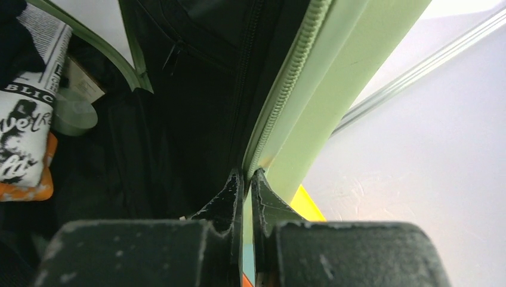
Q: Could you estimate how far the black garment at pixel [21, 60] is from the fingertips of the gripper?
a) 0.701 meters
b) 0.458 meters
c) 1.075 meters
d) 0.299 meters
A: d)
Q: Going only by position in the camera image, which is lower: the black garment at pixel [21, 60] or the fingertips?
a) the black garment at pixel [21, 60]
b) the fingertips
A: b)
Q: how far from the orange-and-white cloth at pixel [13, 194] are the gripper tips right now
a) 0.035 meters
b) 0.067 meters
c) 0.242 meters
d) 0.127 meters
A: c)
